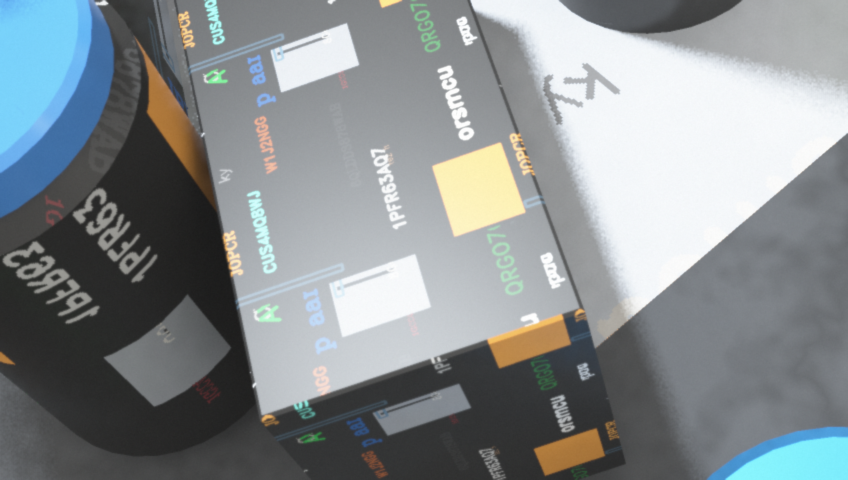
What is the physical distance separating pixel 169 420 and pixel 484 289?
11.7 centimetres

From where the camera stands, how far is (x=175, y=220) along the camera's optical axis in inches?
12.13

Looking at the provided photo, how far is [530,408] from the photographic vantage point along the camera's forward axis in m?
0.301

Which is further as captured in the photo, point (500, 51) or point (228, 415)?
point (500, 51)

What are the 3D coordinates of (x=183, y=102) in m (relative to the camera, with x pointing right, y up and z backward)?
(-0.078, 0.044, -0.433)

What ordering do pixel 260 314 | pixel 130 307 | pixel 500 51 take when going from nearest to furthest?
pixel 260 314, pixel 130 307, pixel 500 51

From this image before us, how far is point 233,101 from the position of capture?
315mm

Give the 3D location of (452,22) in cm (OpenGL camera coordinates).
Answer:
(0.7, 5.1, -31.2)

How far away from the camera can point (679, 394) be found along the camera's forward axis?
35.2cm

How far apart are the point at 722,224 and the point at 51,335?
183 millimetres

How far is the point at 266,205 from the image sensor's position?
298mm

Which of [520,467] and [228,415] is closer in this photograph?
[520,467]

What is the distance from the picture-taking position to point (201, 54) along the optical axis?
324 mm

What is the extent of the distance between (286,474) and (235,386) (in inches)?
1.13

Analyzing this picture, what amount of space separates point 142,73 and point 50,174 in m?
0.034

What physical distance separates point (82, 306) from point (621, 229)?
155 millimetres

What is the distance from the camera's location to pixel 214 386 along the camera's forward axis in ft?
1.154

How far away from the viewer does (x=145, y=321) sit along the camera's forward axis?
0.316m

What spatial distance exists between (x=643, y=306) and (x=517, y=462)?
66mm

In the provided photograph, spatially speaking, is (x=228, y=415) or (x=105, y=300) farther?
(x=228, y=415)

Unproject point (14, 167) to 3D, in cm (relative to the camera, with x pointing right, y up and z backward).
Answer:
(-8.0, 1.4, -26.4)

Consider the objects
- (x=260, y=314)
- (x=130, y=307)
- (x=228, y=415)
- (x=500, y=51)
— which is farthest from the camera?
(x=500, y=51)

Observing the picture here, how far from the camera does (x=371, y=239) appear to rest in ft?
0.944
